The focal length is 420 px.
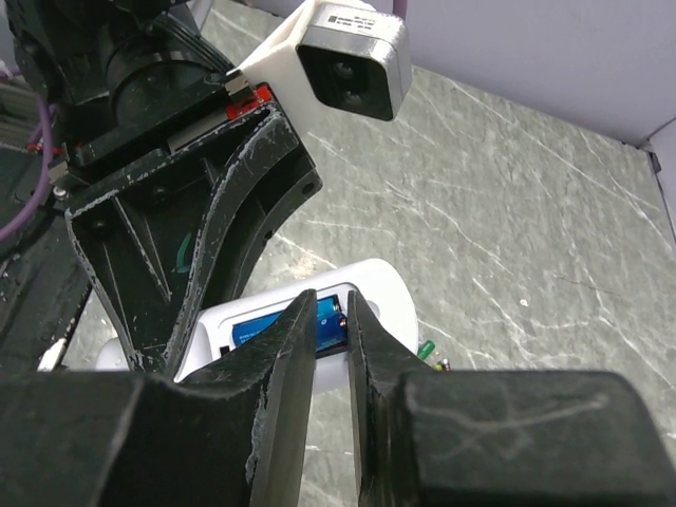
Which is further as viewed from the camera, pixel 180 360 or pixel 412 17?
pixel 412 17

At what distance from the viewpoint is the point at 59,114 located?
345mm

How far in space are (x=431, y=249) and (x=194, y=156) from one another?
0.34 meters

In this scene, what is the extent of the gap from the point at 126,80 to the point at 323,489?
32.2 centimetres

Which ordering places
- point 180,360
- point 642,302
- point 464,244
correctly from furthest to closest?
point 642,302
point 464,244
point 180,360

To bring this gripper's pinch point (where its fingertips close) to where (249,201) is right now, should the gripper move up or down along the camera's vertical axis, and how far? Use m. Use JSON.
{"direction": "up", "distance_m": 0.042}

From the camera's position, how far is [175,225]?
0.560ft

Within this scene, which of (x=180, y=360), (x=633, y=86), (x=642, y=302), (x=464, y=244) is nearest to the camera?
(x=180, y=360)

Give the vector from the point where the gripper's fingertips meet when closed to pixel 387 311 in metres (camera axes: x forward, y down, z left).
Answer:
(0.007, 0.004, -0.021)

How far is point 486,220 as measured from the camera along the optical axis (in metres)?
0.51

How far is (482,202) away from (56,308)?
46.2 centimetres

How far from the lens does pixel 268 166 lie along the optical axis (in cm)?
17.6

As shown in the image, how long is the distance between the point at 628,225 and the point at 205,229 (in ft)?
2.09

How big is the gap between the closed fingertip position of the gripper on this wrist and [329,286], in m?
0.01

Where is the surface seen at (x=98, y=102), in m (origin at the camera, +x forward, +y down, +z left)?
(0.317, -0.114, 0.190)

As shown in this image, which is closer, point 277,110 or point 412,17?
point 277,110

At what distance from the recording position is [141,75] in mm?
189

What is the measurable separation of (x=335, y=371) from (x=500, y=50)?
60.4cm

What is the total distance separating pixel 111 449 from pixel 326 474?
0.36 metres

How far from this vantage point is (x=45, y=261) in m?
0.34

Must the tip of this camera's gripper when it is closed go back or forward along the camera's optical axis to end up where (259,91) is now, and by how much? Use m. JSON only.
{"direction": "forward", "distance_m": 0.022}

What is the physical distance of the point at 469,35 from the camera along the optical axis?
1.923 ft

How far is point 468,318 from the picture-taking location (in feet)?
1.47

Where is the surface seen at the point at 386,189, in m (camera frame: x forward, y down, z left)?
(0.485, -0.072, -0.047)

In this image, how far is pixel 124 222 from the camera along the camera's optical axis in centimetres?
16.2

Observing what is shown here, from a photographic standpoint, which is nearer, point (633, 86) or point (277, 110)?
point (277, 110)

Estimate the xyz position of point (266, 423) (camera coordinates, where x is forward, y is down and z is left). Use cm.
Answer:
(6.5, 2.7, 1.2)
